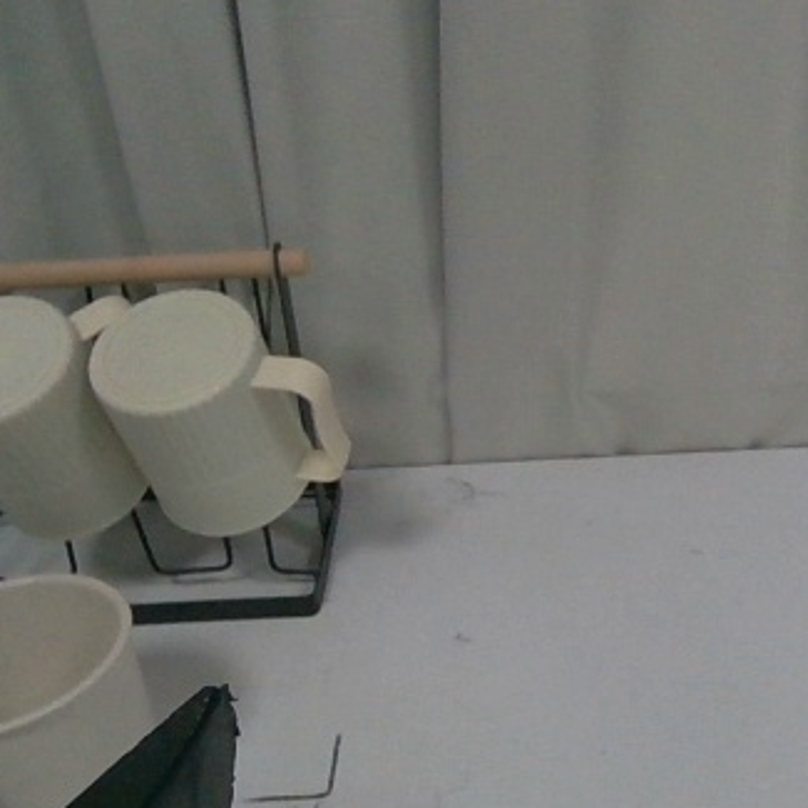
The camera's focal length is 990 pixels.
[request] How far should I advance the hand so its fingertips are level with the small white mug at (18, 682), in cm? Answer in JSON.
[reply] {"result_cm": 24.0}
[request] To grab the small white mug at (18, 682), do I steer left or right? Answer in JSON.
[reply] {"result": "left"}
